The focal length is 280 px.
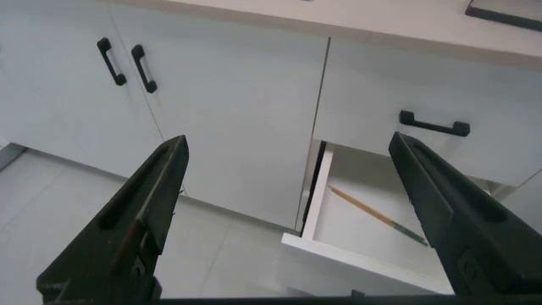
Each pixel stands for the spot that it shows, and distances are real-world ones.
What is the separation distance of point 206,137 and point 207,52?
0.796 feet

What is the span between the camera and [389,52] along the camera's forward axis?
0.39 meters

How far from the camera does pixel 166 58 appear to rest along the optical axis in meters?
0.53

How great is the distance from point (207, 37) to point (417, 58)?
327 millimetres

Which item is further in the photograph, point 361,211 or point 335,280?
point 361,211

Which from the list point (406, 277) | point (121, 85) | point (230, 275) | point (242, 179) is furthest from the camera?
point (230, 275)

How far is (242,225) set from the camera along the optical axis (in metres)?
1.01

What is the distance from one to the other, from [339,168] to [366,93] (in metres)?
0.31

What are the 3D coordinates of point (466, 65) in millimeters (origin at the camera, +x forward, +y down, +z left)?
(369, -120, -267)

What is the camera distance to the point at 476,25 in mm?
385

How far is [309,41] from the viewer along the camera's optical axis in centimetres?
41.5

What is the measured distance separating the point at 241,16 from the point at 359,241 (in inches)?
19.90

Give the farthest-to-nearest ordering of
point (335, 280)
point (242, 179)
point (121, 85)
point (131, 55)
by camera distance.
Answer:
1. point (242, 179)
2. point (121, 85)
3. point (131, 55)
4. point (335, 280)

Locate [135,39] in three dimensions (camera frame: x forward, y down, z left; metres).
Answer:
(0.516, -0.217, 0.251)

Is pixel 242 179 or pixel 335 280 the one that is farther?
pixel 242 179

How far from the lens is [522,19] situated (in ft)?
1.22

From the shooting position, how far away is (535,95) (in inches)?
14.61

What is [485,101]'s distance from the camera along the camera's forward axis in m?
0.40

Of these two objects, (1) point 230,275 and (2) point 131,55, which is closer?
(2) point 131,55

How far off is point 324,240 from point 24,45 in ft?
2.68

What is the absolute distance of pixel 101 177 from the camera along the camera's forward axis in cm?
114.2

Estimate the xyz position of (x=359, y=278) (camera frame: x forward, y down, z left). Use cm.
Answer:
(43.9, 19.8, -14.5)

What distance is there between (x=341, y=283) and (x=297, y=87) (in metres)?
0.35
